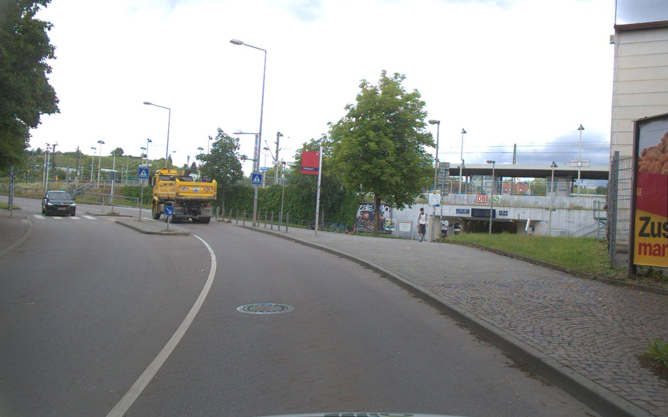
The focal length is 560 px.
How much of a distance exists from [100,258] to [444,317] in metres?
10.6

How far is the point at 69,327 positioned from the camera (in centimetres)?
706

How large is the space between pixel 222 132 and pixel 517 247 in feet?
155

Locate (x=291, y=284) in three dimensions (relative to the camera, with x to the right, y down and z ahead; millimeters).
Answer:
(-926, 1475, 10931)

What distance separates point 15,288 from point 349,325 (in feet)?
21.4

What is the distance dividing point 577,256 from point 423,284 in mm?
5619

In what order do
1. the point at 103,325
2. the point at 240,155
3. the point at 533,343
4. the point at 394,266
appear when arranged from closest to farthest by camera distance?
the point at 533,343
the point at 103,325
the point at 394,266
the point at 240,155

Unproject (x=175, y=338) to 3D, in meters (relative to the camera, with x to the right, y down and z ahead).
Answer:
(-1.89, 1.47, 6.48)

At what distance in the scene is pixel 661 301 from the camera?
8893mm

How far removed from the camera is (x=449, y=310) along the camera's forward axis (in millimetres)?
8245

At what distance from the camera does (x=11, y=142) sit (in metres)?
20.0

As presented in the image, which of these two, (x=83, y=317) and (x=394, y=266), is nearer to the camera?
(x=83, y=317)

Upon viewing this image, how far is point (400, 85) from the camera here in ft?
129

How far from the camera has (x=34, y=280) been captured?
430 inches

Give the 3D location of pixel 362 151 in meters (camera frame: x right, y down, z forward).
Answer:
(1.44, -3.26, 35.92)

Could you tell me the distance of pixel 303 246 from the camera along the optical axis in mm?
20617

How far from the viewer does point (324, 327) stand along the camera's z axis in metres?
7.15

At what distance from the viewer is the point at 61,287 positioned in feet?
33.3

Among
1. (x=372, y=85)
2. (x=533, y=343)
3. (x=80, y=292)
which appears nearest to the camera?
(x=533, y=343)

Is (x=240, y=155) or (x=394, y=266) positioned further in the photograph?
(x=240, y=155)

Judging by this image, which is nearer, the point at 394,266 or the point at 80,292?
the point at 80,292

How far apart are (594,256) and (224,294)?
9093 mm

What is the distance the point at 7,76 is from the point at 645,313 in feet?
58.2
